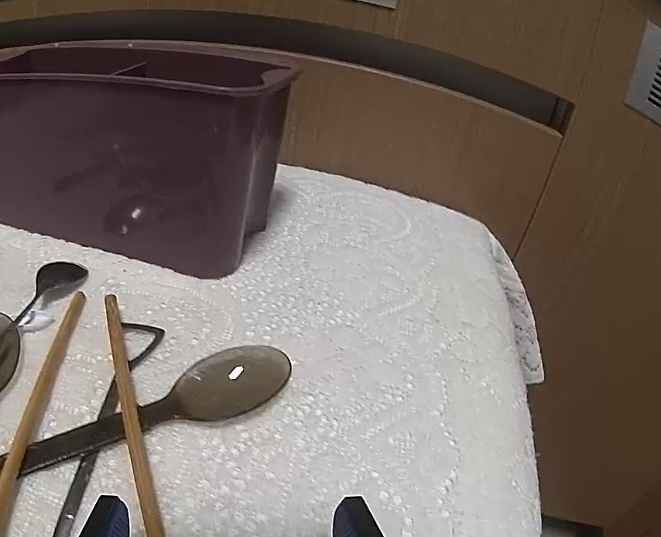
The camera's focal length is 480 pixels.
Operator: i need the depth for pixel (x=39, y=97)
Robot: Approximately 8.0 in.
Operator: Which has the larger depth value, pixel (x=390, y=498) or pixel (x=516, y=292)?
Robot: Pixel (x=516, y=292) is farther.
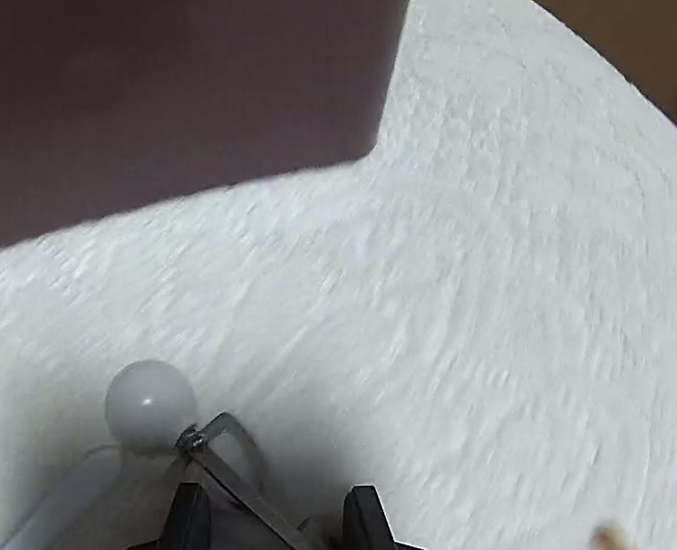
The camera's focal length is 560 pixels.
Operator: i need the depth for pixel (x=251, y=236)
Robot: Approximately 6.5 in.
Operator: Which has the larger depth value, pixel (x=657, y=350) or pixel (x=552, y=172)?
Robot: Pixel (x=552, y=172) is farther.
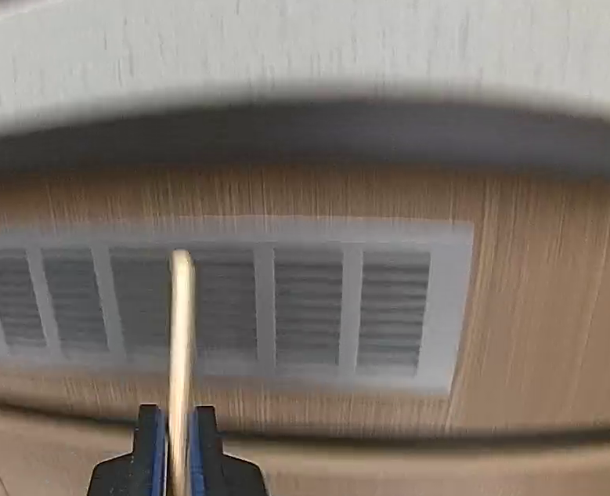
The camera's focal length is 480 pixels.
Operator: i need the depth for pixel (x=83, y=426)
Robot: Approximately 10.0 in.
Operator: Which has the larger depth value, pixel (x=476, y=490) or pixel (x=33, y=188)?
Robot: Pixel (x=476, y=490) is farther.
